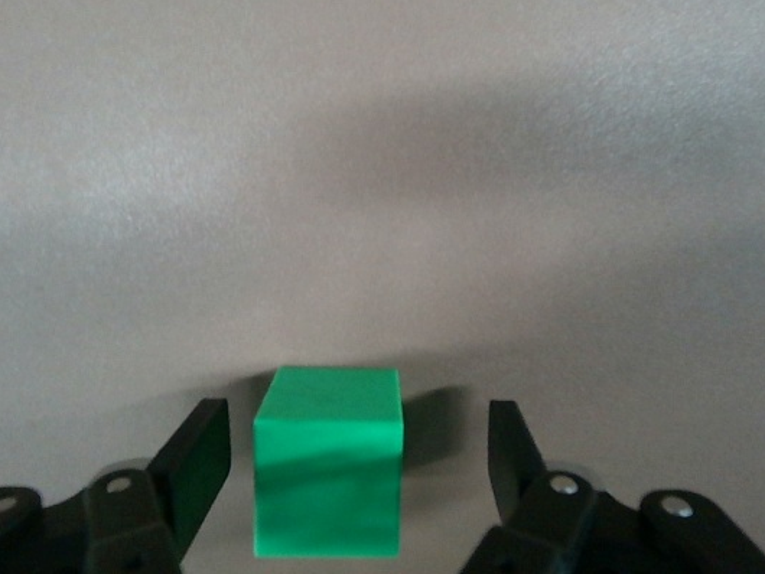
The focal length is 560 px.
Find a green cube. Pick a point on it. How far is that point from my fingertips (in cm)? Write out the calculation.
Where the fingertips would meet: at (358, 445), depth ≈ 16.4 cm
Green cube: at (329, 482), depth ≈ 13.8 cm
Ahead = object depth - fingertip depth = 13.8 - 16.4 = -2.6 cm
Right of the fingertips ≈ -0.5 cm
Down from the fingertips ≈ -0.1 cm
Total distance = √(ahead² + right² + down²) = √((-2.6)² + (-0.5)² + (-0.1)²) = 2.6 cm
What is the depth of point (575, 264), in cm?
16.4
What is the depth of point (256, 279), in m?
0.16
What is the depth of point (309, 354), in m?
0.17
